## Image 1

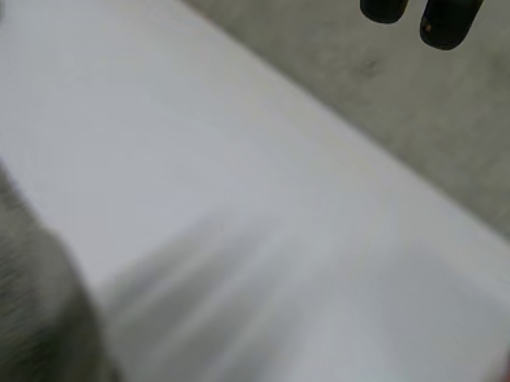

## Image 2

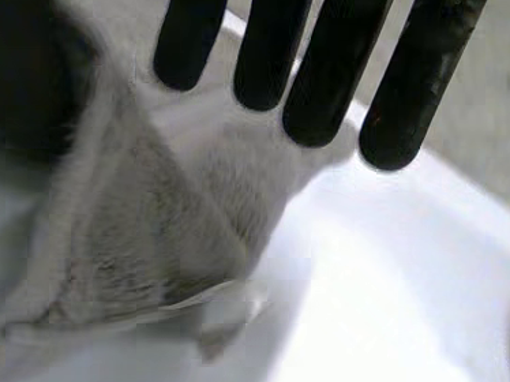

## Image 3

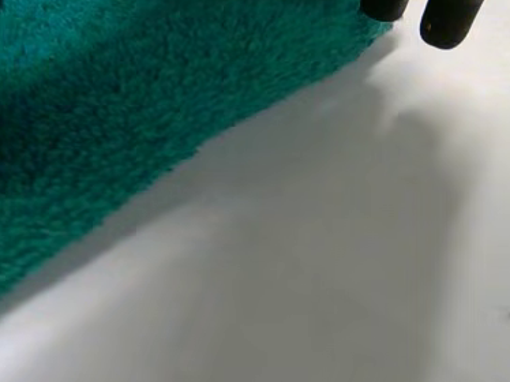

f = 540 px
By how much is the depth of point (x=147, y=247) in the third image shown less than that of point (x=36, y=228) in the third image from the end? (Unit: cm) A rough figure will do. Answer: 15 cm
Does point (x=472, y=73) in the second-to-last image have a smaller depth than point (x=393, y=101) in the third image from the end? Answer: yes
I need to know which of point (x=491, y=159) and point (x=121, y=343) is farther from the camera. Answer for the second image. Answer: point (x=491, y=159)
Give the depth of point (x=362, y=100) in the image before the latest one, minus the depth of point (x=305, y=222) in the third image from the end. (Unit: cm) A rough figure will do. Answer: 18 cm
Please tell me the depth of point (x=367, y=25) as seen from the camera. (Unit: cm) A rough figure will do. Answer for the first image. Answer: 65 cm
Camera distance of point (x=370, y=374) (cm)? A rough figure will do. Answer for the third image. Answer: 11 cm
